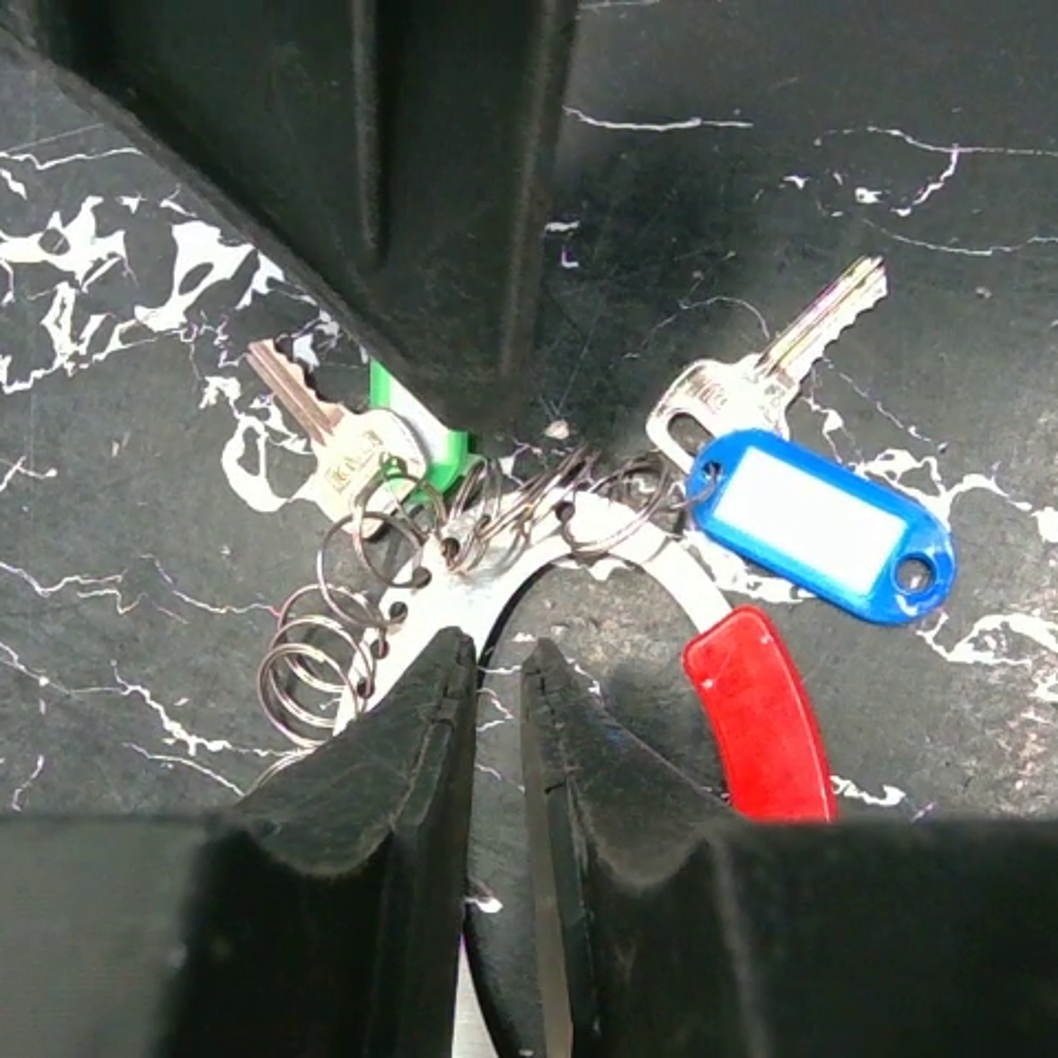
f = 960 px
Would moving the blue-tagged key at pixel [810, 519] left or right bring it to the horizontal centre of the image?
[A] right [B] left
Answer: [B] left
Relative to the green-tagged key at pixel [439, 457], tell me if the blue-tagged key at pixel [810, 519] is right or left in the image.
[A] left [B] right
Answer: [B] right
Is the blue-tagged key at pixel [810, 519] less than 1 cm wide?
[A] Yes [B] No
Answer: [B] No
